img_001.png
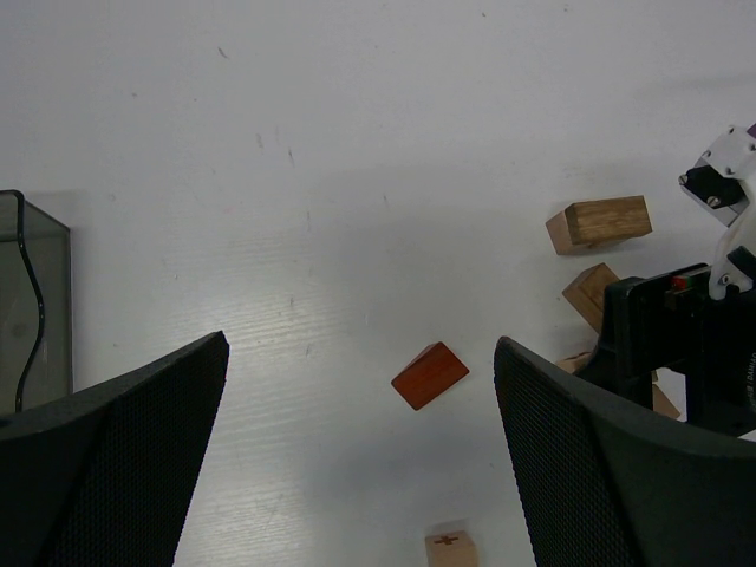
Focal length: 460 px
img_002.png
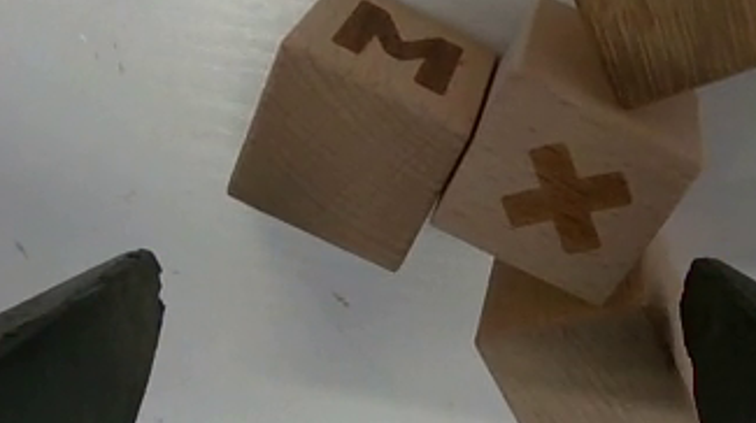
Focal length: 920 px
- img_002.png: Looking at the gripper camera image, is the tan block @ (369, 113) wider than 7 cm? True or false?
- false
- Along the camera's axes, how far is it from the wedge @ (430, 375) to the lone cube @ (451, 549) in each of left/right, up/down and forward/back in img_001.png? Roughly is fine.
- right: 1 cm, down: 11 cm and back: 3 cm
